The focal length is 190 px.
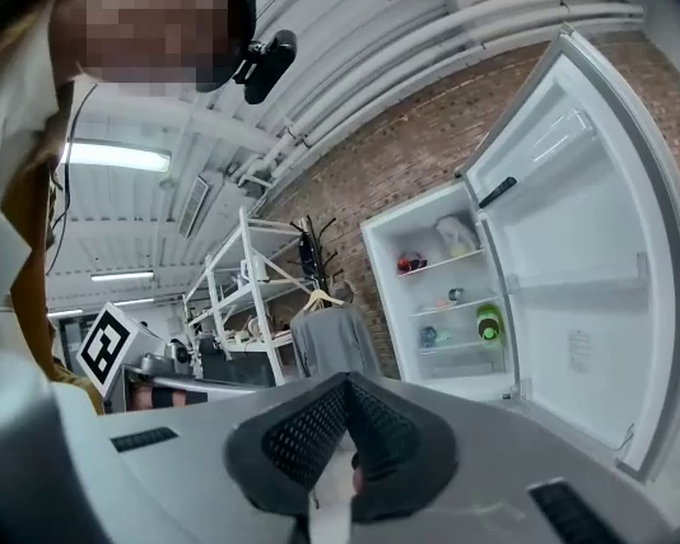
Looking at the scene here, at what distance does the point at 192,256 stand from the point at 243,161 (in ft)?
7.92

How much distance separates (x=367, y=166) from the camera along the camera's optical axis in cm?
142.1

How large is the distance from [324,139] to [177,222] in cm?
231.7

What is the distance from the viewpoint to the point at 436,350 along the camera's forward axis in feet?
2.60

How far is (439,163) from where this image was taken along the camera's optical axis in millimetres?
1108

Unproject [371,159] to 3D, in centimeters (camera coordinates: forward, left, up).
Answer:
(139.8, -23.8, 88.4)

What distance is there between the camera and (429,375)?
0.79 meters

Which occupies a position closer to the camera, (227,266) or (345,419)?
(345,419)

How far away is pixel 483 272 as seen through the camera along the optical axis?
2.892 feet

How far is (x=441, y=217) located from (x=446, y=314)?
0.55 meters

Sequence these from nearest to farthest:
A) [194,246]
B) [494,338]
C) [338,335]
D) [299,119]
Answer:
[494,338] → [338,335] → [299,119] → [194,246]

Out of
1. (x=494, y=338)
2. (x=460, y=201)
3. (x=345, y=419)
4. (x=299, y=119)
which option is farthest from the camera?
(x=299, y=119)

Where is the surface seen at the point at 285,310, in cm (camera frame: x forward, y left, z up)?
(199.1, 57.9, -40.3)

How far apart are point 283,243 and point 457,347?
1.58m

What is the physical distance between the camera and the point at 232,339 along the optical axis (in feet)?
5.97

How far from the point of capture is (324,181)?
1.67 metres

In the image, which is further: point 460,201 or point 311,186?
point 311,186

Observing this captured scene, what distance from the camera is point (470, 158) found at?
473 mm

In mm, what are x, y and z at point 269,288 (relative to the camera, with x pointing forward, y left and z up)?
(1468, 557, -126)

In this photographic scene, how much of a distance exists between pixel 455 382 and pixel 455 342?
0.708 ft

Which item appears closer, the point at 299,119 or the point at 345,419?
the point at 345,419

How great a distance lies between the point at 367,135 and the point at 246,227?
1195 millimetres

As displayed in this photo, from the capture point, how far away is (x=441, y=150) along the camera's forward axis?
3.589 feet
